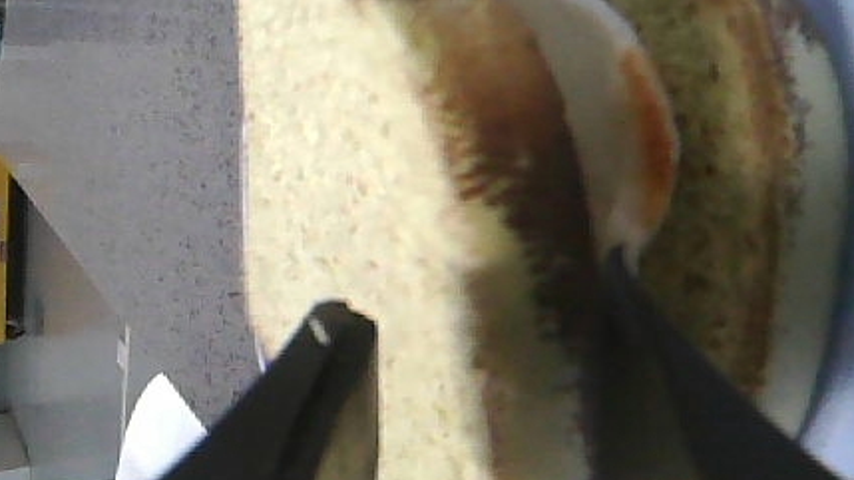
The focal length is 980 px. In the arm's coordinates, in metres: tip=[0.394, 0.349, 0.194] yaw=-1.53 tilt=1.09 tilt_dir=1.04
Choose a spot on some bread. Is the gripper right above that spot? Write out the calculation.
Bread: at (415, 194)
Going straight down, the gripper lands at: (522, 365)
Error right in the image ≈ -0.013 m
Error up in the image ≈ 0.022 m
Image right, in the arm's axes = (cos(yaw), sin(yaw)) = (cos(-1.53), sin(-1.53)) = (0.041, -0.999)
Image up, in the arm's axes = (-sin(yaw), cos(yaw)) = (0.999, 0.041)
Move = error right × image right + error up × image up = -0.013 × (0.041, -0.999) + 0.022 × (0.999, 0.041) = (0.021, 0.014) m
Target = tip + move = (0.394, 0.349) + (0.021, 0.014) = (0.415, 0.363) m
Length of the move = √(0.021² + 0.014²) = 0.025 m
Lined up (within 0.02 m)? 0.025 ≥ 0.02, so no
